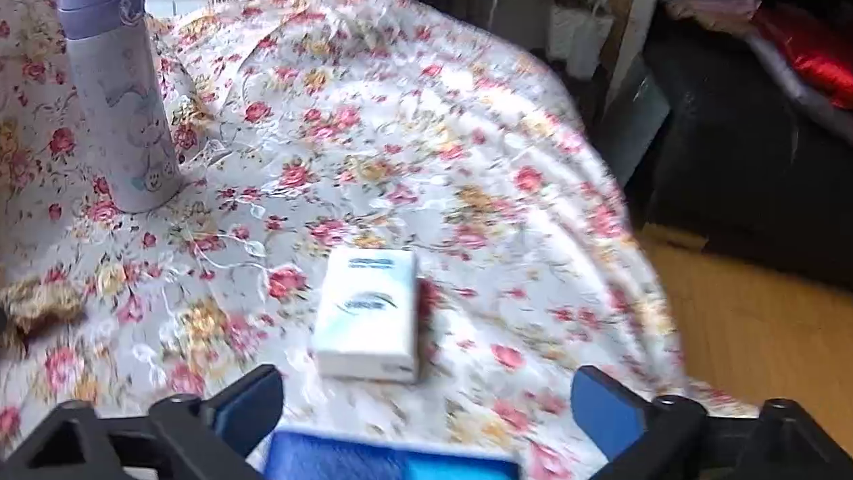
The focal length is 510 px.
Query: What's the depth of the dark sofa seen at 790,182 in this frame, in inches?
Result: 30.7 in.
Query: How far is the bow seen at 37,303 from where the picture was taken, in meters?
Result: Roughly 0.242 m.
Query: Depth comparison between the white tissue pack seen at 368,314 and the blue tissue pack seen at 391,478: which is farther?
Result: The farther one is the white tissue pack.
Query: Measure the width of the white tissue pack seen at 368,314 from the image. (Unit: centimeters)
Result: Approximately 5.3 cm.
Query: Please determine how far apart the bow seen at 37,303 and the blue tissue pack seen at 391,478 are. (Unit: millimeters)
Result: I get 248 mm.
